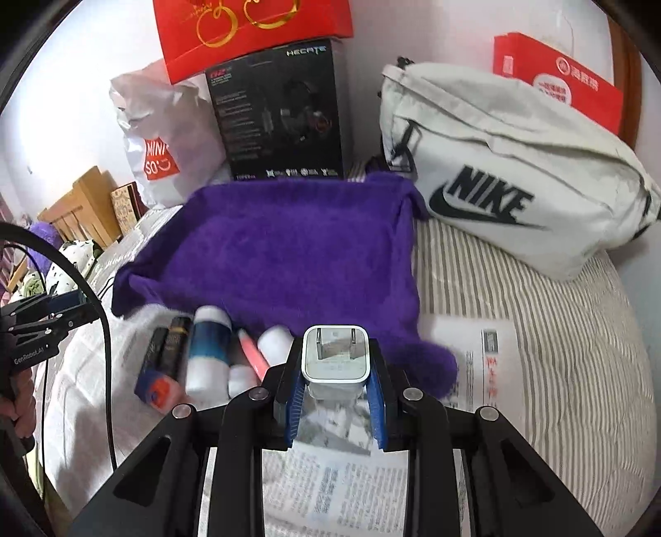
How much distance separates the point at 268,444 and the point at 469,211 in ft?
0.913

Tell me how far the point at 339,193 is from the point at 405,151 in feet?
0.336

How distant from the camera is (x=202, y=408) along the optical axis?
0.565ft

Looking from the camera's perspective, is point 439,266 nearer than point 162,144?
Yes

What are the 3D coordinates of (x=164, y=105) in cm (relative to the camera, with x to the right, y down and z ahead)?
(-26.6, -27.2, 25.4)

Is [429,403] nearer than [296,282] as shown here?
Yes

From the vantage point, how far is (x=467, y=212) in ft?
0.816

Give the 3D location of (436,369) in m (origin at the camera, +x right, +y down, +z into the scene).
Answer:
(0.067, 0.059, 0.154)

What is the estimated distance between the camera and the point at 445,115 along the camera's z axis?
22.0 centimetres

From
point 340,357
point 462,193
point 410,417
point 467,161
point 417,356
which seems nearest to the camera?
point 410,417

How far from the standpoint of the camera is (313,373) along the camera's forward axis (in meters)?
0.093

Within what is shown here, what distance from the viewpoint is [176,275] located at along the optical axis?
27.6 cm

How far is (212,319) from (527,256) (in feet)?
1.067

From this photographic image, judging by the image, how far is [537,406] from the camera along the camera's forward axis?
139 mm

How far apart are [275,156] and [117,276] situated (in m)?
0.301

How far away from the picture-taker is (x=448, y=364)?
0.153 meters

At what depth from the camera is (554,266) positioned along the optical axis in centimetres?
20.6
